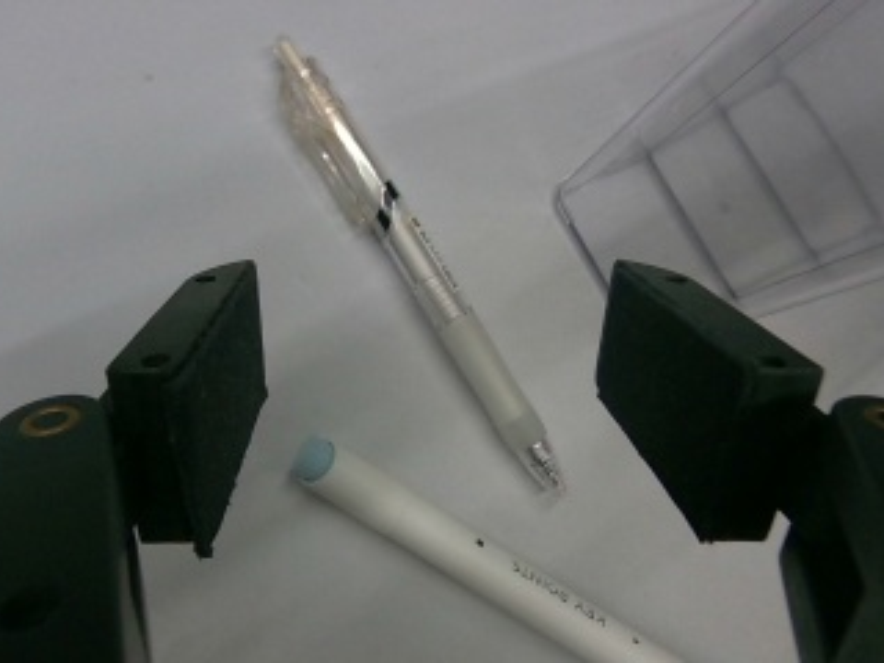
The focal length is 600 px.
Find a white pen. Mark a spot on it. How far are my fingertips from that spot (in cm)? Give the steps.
Where the fingertips would meet: at (443, 342), depth ≈ 11.2 cm
White pen: at (366, 194), depth ≈ 17.2 cm
Ahead = object depth − fingertip depth = 17.2 − 11.2 = 6.0 cm
Right of the fingertips ≈ -1.7 cm
Down from the fingertips ≈ -4.1 cm
Straight-line distance = √(ahead² + right² + down²) = √(6.0² + (-1.7)² + (-4.1)²) = 7.5 cm
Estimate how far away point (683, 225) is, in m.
0.202
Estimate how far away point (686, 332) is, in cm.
8.6
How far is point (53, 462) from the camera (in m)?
0.066
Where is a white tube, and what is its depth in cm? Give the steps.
Location: (335, 473)
Edge pixels: (468, 588), (494, 546)
Span in the image = √((494 − 468)² + (588 − 546)²) = 49 px
Actual span ≈ 1.3 cm
Depth = focal length × actual span / span in the image = 600 × 1.3 / 49 = 15.9 cm
